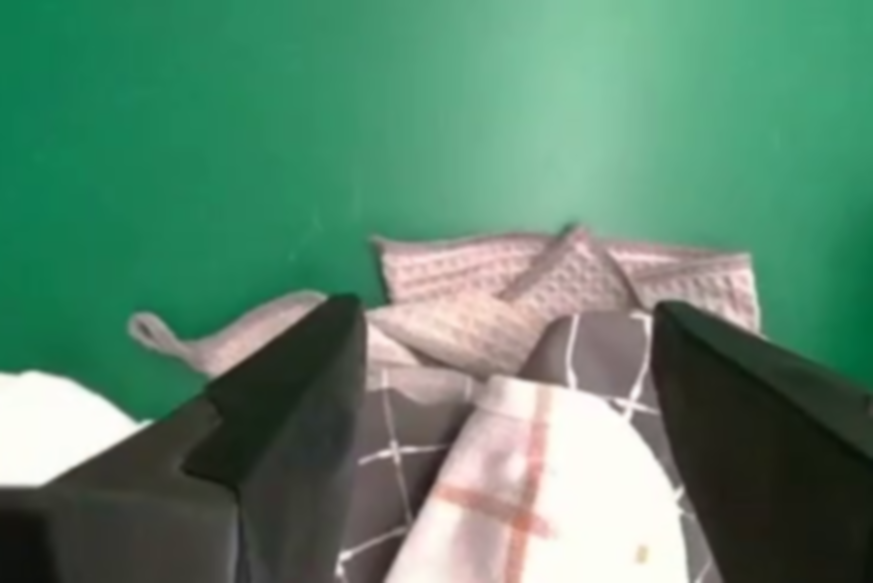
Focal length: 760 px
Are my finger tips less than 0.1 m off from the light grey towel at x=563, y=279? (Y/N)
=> N
